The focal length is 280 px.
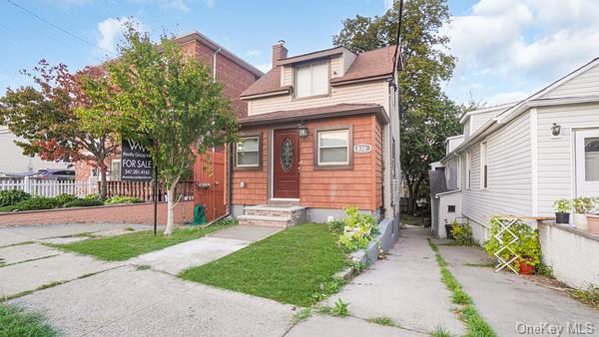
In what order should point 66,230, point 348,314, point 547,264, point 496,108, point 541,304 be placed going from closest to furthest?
1. point 348,314
2. point 541,304
3. point 547,264
4. point 66,230
5. point 496,108

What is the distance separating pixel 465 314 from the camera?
3.04 metres

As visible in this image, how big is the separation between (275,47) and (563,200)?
12.3 m

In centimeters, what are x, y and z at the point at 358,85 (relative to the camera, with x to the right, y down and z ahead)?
(204, -287, 973)

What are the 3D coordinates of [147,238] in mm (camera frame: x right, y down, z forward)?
(-3409, 1576, 6336)

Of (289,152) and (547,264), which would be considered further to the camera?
(289,152)

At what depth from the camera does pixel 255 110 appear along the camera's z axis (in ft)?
38.1

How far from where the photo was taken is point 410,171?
19.6 m

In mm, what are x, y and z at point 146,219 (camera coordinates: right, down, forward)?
(-5584, 1874, 10312)

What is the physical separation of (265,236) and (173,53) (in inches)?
183

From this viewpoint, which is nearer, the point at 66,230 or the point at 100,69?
the point at 66,230

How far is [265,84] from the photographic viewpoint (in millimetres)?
11875

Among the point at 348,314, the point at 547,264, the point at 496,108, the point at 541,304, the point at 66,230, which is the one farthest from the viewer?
the point at 496,108

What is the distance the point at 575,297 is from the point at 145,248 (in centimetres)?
707

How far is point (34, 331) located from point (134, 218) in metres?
8.32

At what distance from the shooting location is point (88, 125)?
5930 mm

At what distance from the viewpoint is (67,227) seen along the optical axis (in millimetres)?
8039

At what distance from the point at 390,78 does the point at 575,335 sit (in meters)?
8.05

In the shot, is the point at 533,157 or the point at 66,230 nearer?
the point at 533,157

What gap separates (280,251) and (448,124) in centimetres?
1798

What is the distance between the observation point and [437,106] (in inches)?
666

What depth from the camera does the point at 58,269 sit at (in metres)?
4.29

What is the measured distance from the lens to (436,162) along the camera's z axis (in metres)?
18.3
